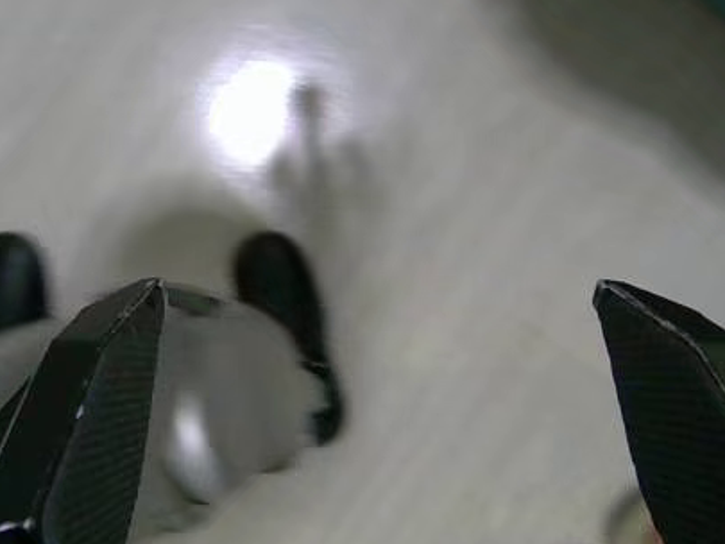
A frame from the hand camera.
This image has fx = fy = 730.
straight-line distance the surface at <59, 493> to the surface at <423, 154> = 57 centimetres
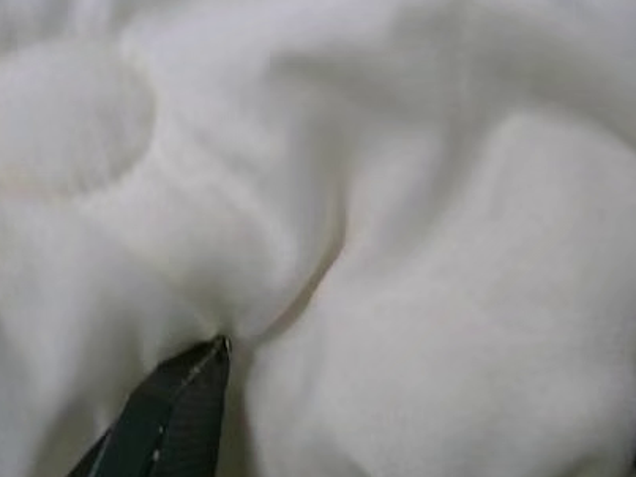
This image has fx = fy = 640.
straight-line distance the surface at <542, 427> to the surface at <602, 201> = 3 centimetres
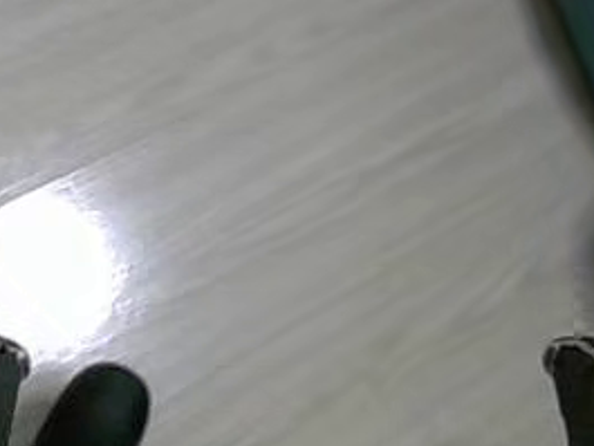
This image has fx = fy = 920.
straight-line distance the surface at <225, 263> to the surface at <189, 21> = 19 centimetres
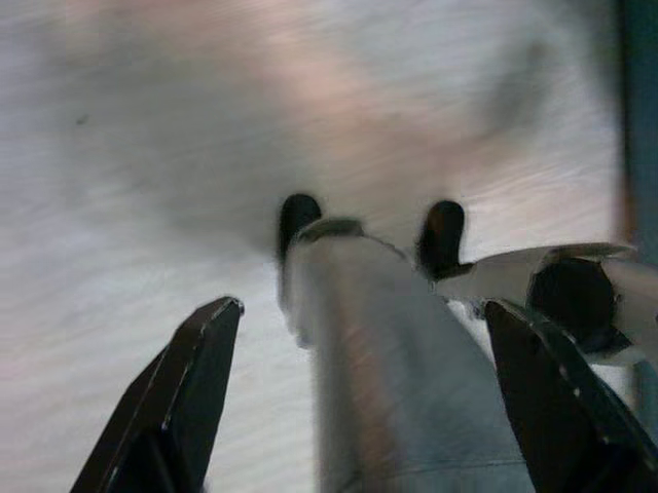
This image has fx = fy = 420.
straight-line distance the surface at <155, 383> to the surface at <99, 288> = 62 centimetres
